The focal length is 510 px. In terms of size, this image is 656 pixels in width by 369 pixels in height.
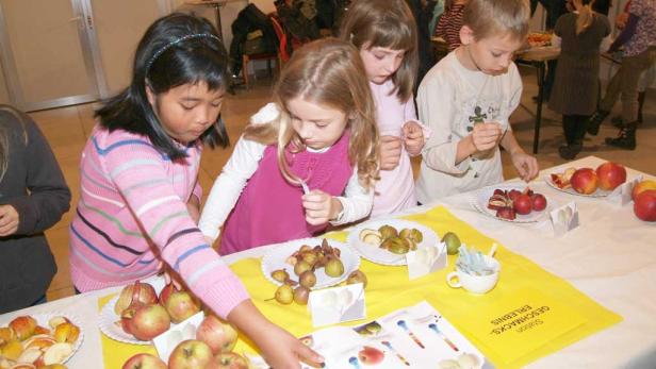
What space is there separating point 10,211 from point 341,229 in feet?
3.41

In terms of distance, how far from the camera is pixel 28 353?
1.13 metres

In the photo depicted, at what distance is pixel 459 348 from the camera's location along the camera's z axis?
3.84 feet

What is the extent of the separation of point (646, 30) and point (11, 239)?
5233mm

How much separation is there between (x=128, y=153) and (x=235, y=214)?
0.63 m

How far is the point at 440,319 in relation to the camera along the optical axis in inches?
49.7

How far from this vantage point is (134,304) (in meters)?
1.26

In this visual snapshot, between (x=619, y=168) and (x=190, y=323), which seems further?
(x=619, y=168)

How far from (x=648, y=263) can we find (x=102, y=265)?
160 centimetres

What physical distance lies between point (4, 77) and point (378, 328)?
6898 mm

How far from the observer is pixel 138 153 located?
1266 millimetres

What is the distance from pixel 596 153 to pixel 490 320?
4096 mm

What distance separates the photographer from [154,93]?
50.6 inches

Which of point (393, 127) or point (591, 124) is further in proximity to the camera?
point (591, 124)

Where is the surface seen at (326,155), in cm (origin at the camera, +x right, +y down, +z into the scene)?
(-1, -9, 167)

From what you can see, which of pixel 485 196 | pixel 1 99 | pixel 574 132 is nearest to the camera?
pixel 485 196

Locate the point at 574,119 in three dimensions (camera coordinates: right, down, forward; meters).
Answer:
(2.24, -0.59, 4.68)

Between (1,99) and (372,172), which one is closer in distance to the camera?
(372,172)

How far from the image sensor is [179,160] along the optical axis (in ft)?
4.63

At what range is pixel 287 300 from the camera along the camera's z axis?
1.33 meters

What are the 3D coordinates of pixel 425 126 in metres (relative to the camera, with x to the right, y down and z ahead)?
(0.37, -0.22, 1.94)

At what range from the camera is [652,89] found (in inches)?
257

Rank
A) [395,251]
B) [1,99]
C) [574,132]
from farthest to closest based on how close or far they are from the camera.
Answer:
[1,99]
[574,132]
[395,251]
